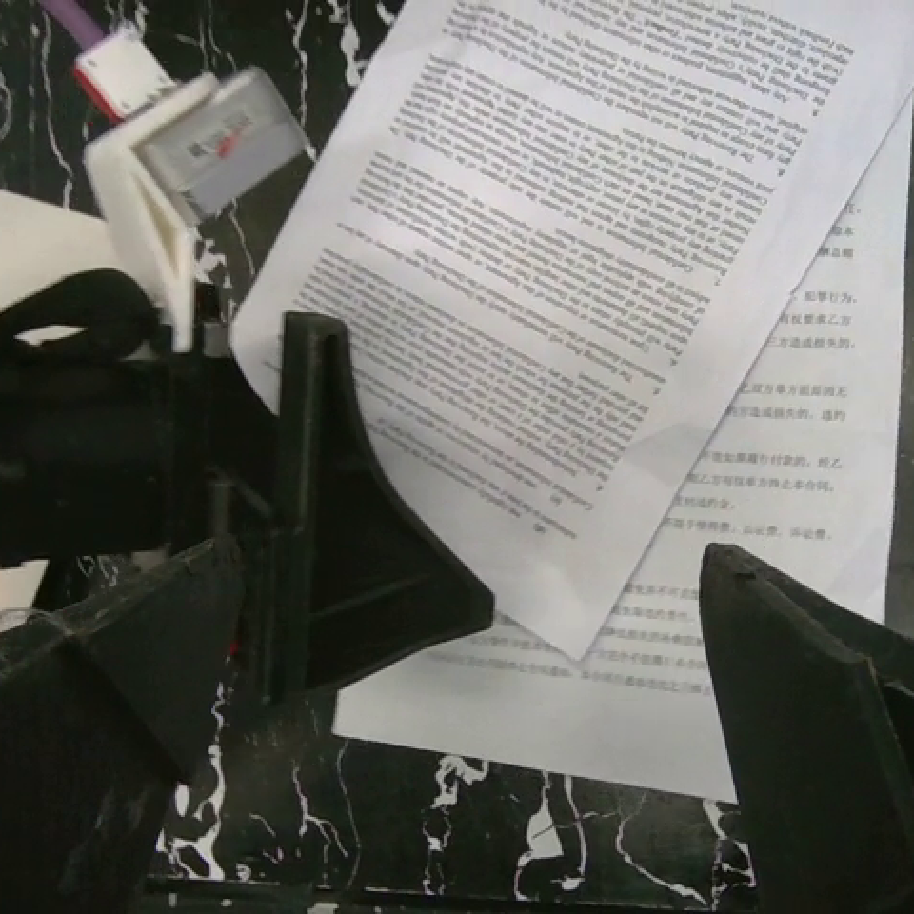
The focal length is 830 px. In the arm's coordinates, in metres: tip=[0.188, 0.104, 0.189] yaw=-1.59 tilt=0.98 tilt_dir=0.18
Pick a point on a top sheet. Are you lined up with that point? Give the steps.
Top sheet: pixel (596, 157)
Going straight down, the gripper lands at: (612, 546)
Gap right in the image ≈ -0.003 m
Gap up in the image ≈ 0.156 m
Image right, in the arm's axes = (cos(yaw), sin(yaw)) = (cos(-1.59), sin(-1.59)) = (-0.019, -1.000)
Image up, in the arm's axes = (-sin(yaw), cos(yaw)) = (1.000, -0.019)
Move = gap right · image right + gap up · image up = -0.003 · (-0.019, -1.000) + 0.156 · (1.000, -0.019) = (0.156, 0.000) m
New position = tip + move = (0.188, 0.104) + (0.156, 0.000) = (0.344, 0.104) m
Distance to move = √(0.156² + 0.000²) = 0.156 m
Lined up (within 0.02 m)? 0.156 ≥ 0.02, so no
